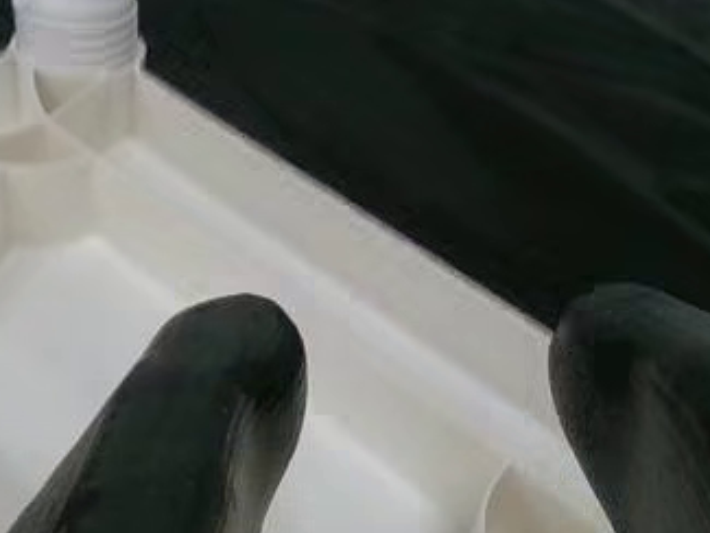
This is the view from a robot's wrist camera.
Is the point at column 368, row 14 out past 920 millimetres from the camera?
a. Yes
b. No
b

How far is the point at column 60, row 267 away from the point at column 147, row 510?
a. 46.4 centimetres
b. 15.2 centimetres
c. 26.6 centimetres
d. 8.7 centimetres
c

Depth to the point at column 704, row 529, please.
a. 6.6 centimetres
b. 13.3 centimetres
a

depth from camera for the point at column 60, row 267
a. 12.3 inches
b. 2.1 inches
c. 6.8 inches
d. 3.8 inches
a

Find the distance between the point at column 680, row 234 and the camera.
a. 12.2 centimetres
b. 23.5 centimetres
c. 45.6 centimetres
c

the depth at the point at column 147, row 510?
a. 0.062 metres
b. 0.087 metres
a

